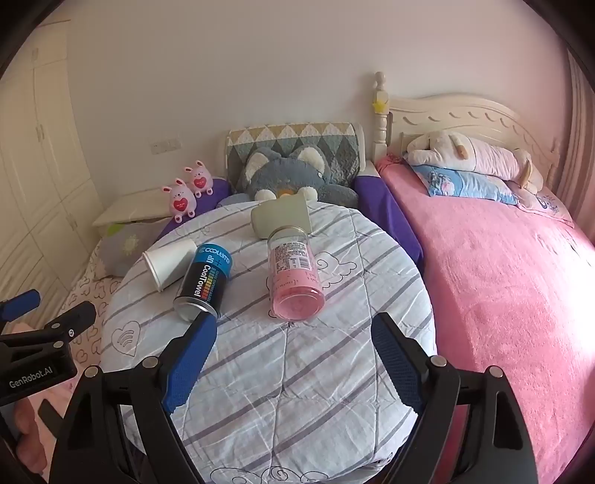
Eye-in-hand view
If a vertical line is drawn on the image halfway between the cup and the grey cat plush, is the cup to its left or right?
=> Left
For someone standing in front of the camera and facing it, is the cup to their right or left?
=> Right
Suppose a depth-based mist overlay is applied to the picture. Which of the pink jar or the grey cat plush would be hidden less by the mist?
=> The pink jar
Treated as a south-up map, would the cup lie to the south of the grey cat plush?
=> No
